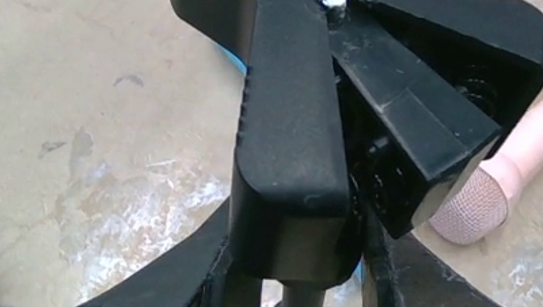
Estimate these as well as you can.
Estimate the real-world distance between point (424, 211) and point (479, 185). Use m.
0.275 m

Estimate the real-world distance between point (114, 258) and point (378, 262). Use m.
0.283 m

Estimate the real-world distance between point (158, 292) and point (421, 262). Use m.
0.041 m

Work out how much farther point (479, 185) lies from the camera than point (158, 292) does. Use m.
0.245 m

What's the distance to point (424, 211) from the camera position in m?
0.077 m

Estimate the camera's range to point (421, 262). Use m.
0.094 m

